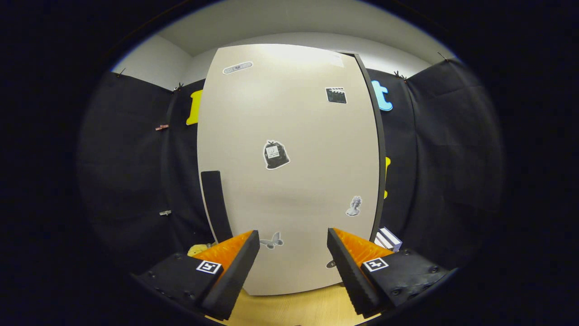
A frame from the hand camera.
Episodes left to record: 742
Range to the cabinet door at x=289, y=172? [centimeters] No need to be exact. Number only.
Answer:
26
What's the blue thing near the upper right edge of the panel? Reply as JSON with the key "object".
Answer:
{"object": "blue letter t"}
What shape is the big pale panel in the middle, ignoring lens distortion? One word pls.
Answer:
Rectangular
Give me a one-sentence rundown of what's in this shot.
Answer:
A gripper with orange-lined fingers faces a large pale panel with several stickers on it, with black cloth hanging on both sides.
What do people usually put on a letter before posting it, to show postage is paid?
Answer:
A postage stamp
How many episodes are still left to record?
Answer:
742 episodes
